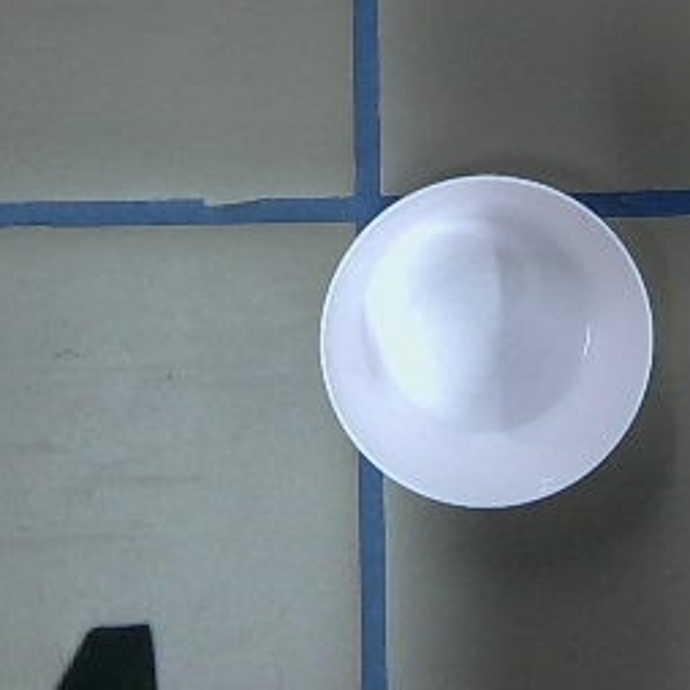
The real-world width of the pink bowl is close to 0.122 m.
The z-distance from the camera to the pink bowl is 0.491 m.
